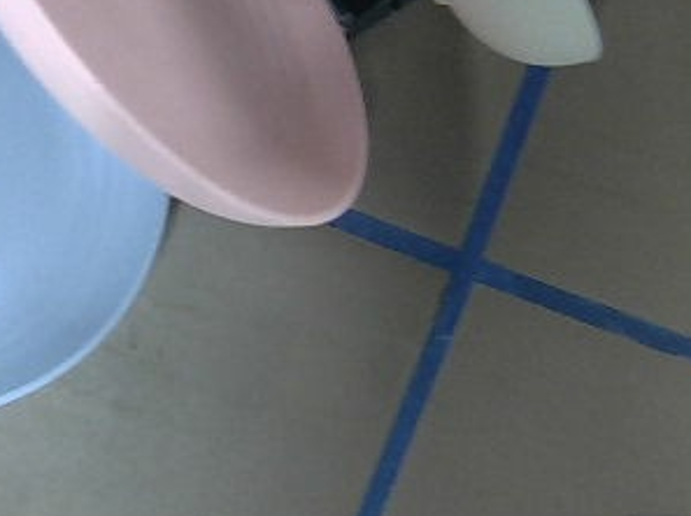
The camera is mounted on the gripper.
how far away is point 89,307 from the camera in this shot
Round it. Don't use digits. fifteen inches
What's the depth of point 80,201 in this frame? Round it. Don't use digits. sixteen inches
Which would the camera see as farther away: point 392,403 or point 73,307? point 392,403
